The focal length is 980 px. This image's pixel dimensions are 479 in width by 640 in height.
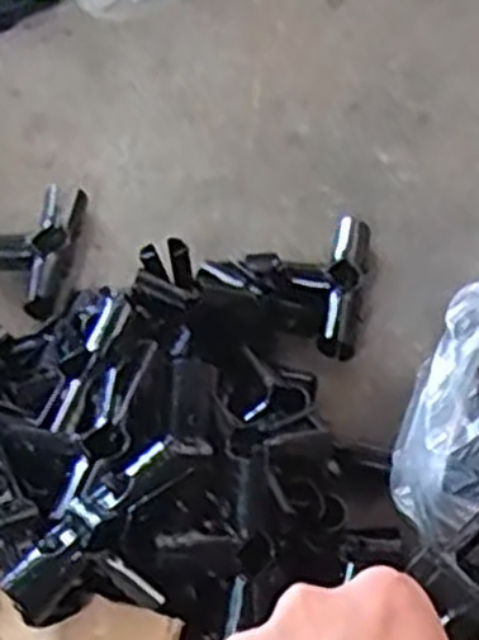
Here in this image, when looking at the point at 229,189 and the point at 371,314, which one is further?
the point at 229,189

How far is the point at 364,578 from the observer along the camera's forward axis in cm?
27.1

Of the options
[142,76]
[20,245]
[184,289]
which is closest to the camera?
[184,289]

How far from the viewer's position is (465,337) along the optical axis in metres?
0.728

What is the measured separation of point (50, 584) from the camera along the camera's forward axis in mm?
588

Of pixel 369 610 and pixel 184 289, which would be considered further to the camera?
pixel 184 289

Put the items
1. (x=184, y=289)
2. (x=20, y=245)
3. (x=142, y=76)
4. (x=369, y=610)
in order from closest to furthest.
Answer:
(x=369, y=610) < (x=184, y=289) < (x=20, y=245) < (x=142, y=76)

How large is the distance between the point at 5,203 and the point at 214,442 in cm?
45.0

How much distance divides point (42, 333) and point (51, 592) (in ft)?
1.041

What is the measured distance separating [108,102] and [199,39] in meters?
0.128

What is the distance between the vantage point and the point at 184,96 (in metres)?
1.075

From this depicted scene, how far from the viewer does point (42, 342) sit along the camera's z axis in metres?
0.848

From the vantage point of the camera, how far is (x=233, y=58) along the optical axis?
110.4cm

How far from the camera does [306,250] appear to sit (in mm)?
939

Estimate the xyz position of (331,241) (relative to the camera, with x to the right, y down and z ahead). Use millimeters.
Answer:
(84, -70, 912)

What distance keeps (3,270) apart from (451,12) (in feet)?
1.816

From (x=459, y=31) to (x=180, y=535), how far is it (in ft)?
2.321

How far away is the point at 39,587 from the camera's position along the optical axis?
58.7 cm

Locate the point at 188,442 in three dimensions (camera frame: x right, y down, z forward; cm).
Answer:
(-3.4, 8.2, 65.4)

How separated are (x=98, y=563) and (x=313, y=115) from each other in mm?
598

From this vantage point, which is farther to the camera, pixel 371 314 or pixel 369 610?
pixel 371 314

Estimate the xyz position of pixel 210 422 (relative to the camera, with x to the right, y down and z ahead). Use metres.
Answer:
(-0.019, 0.070, 0.674)

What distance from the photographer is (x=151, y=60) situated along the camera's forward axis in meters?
1.113
